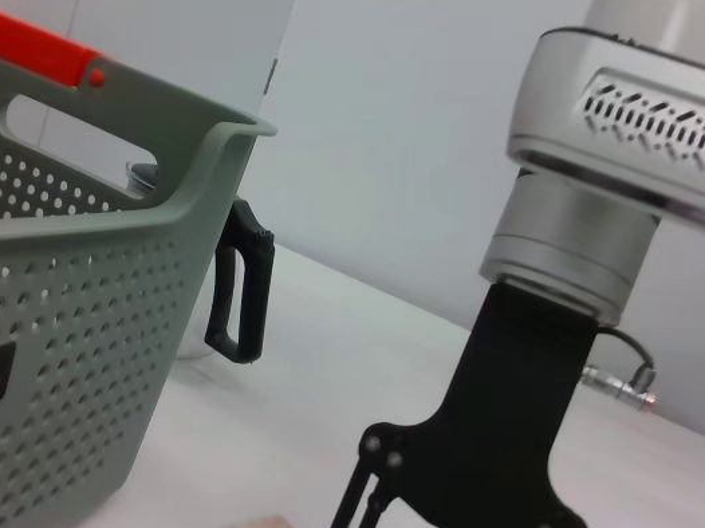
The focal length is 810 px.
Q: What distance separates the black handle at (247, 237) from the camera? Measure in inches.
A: 21.0 inches
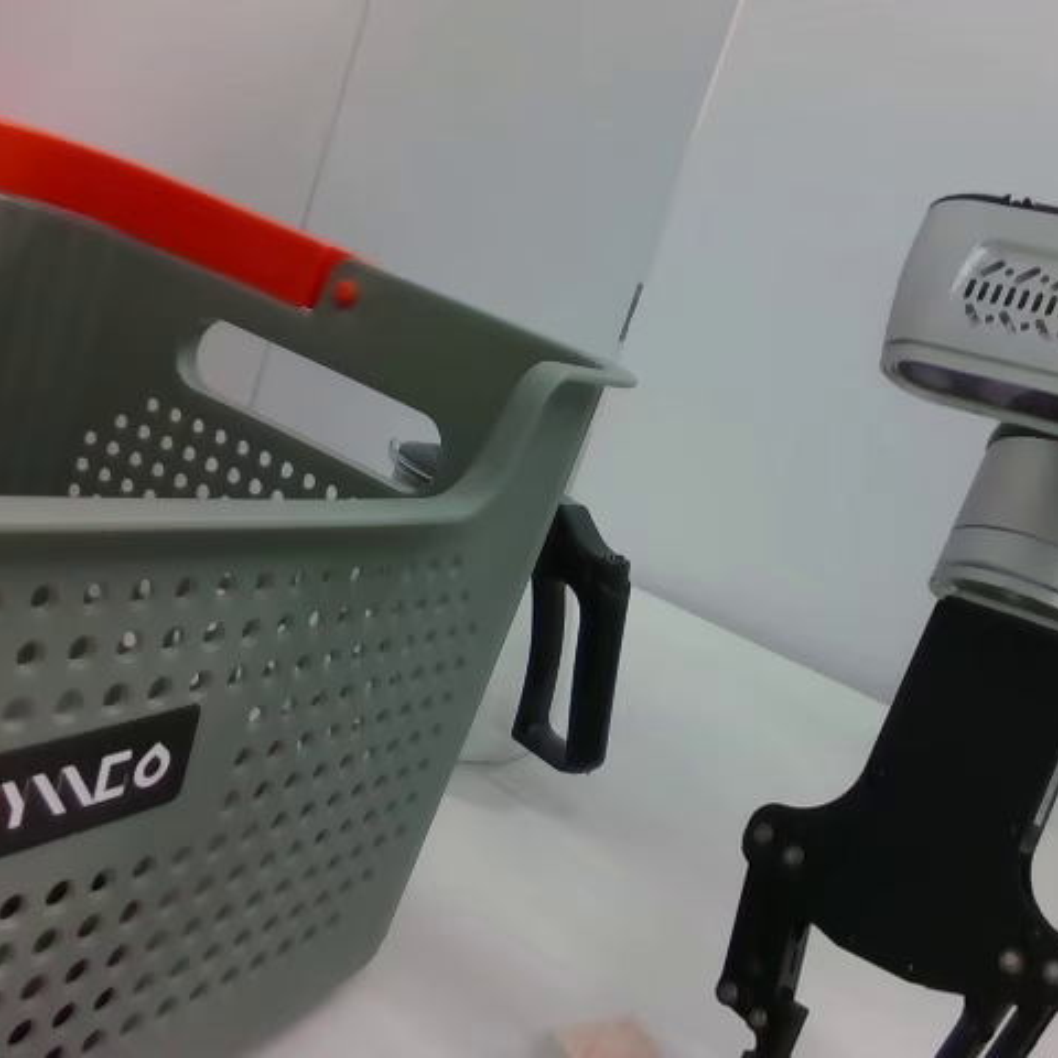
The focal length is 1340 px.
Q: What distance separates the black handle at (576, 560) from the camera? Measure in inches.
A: 21.1 inches
